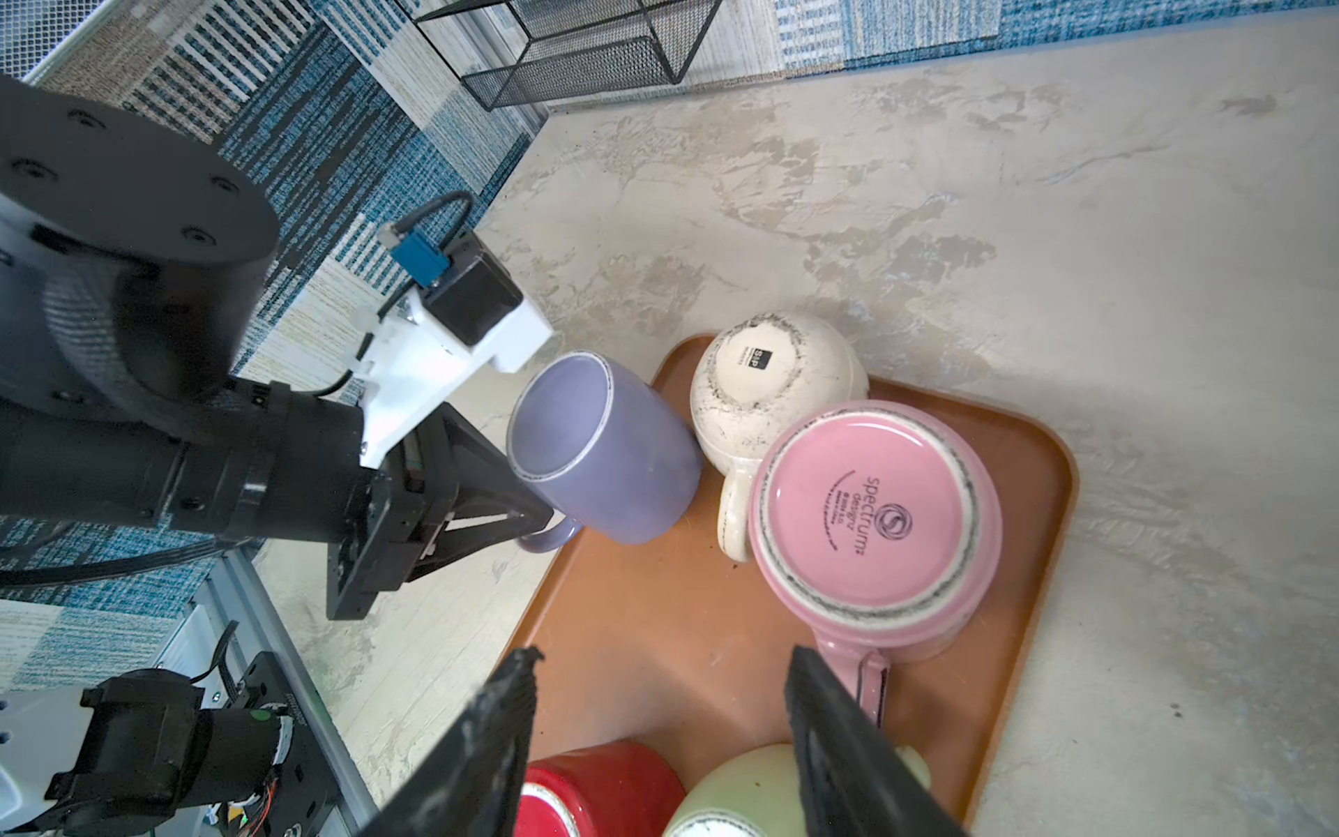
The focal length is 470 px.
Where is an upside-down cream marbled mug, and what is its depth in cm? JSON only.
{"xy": [768, 377], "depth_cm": 24.2}
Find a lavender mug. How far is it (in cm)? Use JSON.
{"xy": [609, 448], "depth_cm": 24.1}
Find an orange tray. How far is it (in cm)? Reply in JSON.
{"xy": [653, 630], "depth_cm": 30.7}
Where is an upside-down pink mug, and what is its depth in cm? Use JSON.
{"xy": [869, 508], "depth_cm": 17.2}
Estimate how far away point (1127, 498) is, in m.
0.230
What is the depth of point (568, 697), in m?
0.313
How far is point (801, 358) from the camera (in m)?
0.238
